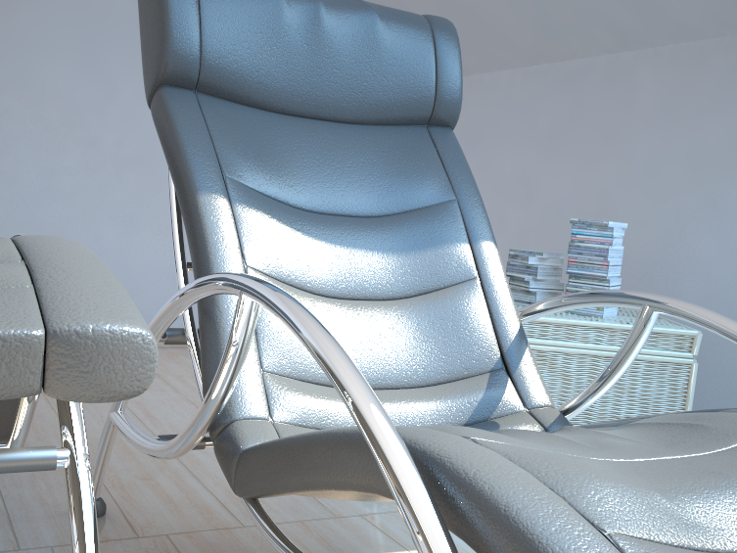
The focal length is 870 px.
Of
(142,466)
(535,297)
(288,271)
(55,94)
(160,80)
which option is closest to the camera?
(288,271)

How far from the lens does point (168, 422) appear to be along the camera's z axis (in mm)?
2897

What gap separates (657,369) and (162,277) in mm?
2528

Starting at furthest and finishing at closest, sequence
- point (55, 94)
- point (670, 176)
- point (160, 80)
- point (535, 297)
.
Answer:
point (55, 94) > point (670, 176) > point (535, 297) > point (160, 80)

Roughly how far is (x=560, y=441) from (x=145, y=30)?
3.98 ft

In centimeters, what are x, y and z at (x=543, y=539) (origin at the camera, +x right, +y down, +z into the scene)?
(15, 22, 72)

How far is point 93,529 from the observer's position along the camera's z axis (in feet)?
3.48

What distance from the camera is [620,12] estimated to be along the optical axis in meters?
3.38

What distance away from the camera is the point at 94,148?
4.00 m

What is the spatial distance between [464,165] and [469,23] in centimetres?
231

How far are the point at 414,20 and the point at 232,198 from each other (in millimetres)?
713

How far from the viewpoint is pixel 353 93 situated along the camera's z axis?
6.36ft

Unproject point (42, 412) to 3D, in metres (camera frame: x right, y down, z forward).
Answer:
(-1.09, 0.45, 2.87)

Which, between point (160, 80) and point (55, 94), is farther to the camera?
point (55, 94)

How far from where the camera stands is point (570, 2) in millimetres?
3498

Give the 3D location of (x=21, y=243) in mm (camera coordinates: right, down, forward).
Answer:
(-341, -32, 849)

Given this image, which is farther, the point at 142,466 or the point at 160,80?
the point at 142,466

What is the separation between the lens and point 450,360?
1.68 m

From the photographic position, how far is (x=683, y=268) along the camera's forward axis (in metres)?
3.30

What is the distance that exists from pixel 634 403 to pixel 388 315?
1.14 metres

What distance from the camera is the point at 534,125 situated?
161 inches

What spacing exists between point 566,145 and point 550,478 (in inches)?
128
